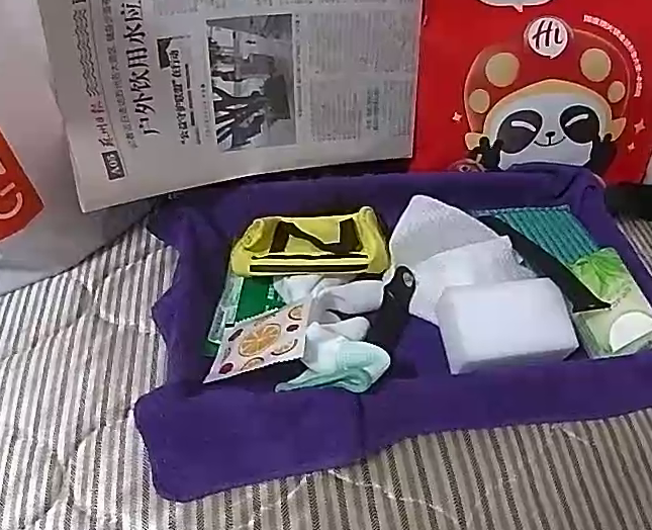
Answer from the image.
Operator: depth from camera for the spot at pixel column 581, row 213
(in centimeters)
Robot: It's about 49.1 centimeters away.
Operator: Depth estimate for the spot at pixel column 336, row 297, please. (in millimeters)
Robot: It's about 408 millimeters away.
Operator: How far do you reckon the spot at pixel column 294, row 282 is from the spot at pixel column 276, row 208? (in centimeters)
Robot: Straight line: 9.6 centimeters.
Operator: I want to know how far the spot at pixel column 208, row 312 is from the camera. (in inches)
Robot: Somewhere near 16.1 inches.
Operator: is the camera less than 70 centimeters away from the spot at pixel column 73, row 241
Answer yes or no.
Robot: yes
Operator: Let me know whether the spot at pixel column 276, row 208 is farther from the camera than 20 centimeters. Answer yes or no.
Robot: yes
